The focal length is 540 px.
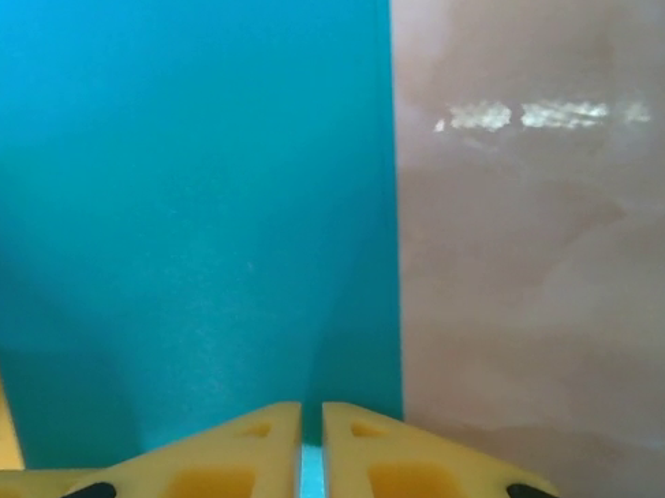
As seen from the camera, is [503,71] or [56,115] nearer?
[503,71]

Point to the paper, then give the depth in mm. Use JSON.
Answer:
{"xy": [174, 137], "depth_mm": 86}

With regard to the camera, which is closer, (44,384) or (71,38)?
(71,38)

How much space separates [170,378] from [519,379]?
61 mm

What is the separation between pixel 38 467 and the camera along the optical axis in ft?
0.380

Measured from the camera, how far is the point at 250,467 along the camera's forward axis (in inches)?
2.74

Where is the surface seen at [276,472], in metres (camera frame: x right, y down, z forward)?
(-0.007, 0.028, 0.067)

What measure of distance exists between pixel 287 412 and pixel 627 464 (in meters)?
0.047

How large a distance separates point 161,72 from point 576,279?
0.221ft

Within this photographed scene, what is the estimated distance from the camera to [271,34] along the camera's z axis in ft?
0.250

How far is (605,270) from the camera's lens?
66 millimetres

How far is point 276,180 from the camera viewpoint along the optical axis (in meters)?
0.083

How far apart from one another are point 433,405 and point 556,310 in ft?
0.083

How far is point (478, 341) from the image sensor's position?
0.078 meters

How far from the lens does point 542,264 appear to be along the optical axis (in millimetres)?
70

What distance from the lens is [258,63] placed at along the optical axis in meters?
0.078

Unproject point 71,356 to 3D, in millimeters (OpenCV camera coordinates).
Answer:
(-51, 21, 103)
